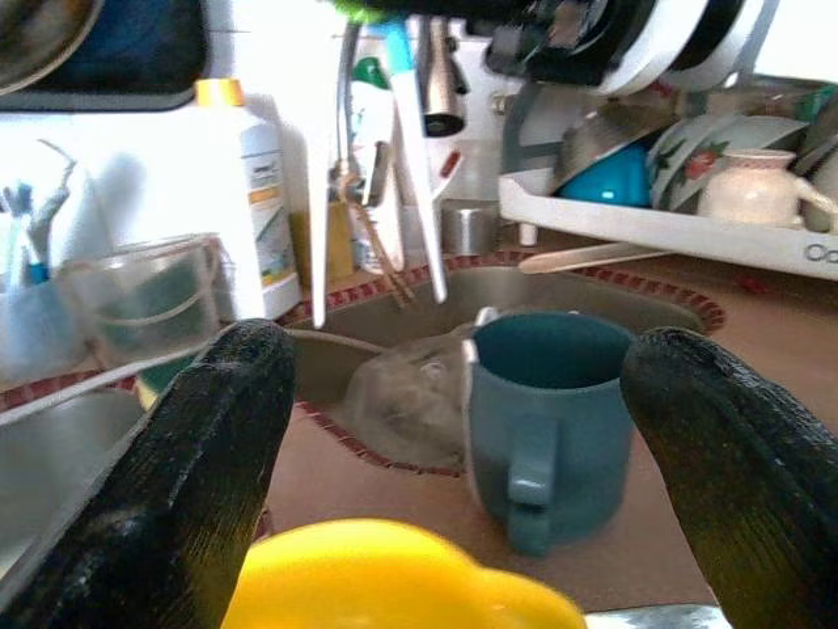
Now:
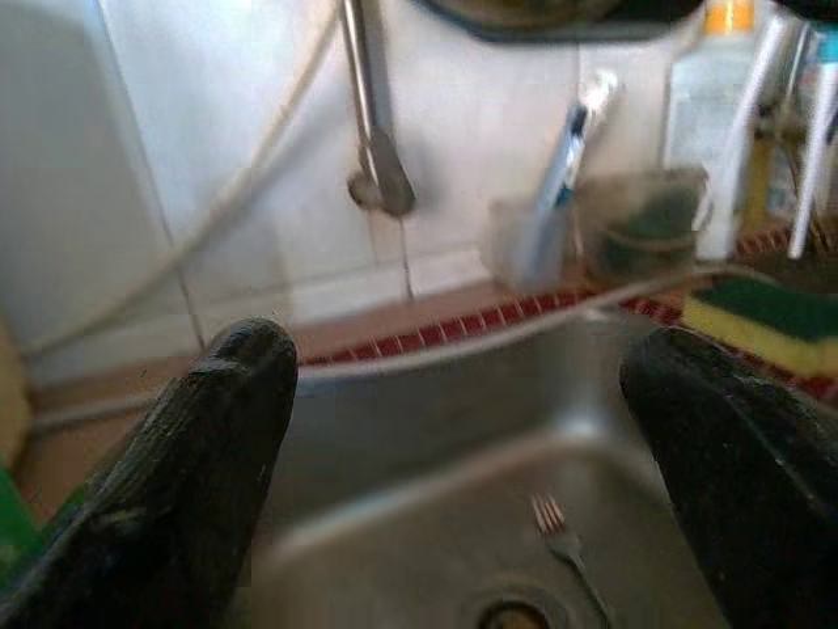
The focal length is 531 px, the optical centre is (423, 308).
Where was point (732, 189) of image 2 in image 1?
[259, 253]
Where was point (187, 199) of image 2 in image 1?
out of view
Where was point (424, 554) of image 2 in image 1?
out of view
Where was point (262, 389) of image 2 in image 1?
on the gripper
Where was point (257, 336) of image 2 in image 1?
on the gripper
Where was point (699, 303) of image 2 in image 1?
[149, 383]
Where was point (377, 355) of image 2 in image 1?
out of view
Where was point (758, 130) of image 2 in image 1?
[332, 192]
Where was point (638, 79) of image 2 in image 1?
[168, 147]
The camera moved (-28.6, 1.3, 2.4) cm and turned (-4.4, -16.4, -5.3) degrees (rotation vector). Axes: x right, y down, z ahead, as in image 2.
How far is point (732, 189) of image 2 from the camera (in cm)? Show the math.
Match in image 1: (259, 253)
Lens distortion: small
Corrected for the turn = (259, 253) rotated by (4.4, 16.4, 5.3) degrees = (422, 207)
Parallax in x = 422 − 732 = -310 px
Pixels from centre = 422 − 423 = -1 px
Depth = (focal length × move right − pixels from centre × move ahead) / parallax = (531 × (-28.6) − (-1) × 2.4) / (-310) = (-15186.6 − (-2.4)) / (-310) = -15184.2 / (-310) = 49.0 cm
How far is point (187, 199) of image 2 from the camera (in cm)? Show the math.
Match in image 1: out of view, so can't triangulate
Estimated depth ≈ 39.7 cm
